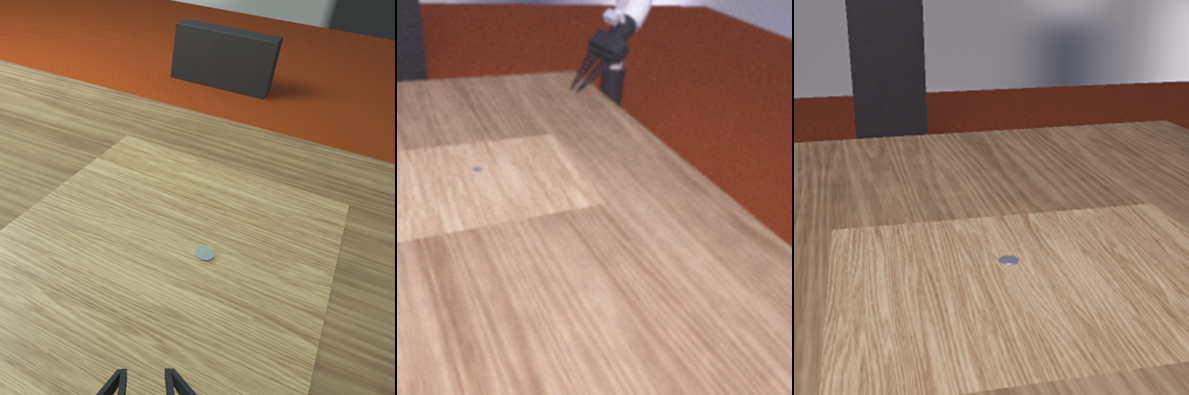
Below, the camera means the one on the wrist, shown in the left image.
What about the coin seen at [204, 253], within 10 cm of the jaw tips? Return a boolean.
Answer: false
